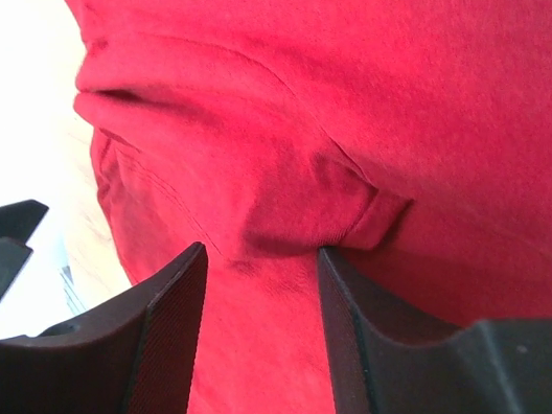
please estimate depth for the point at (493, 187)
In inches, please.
Approx. 3.9 in.
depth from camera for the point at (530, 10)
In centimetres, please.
Approx. 8.6 cm.
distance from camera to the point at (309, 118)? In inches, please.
Approx. 5.3 in.
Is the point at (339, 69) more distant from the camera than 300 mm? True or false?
False.
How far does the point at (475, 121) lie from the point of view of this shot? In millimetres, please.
Approx. 100 mm.
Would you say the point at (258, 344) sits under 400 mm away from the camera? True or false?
True.
